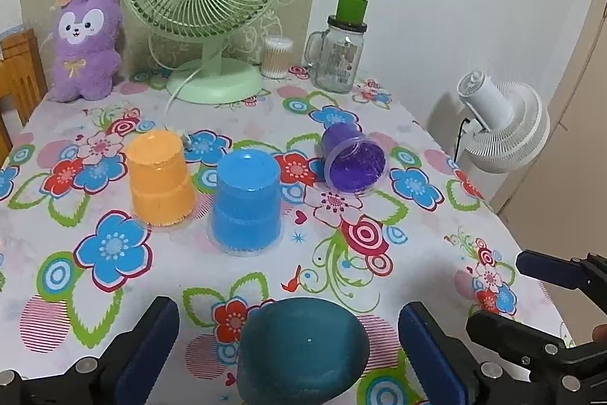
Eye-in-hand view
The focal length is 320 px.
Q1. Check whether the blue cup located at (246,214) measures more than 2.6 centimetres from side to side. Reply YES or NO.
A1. YES

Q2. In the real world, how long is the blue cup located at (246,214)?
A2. Around 9.3 centimetres, longest side.

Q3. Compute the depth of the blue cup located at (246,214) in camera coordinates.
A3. The camera is 26.1 centimetres from the blue cup located at (246,214).

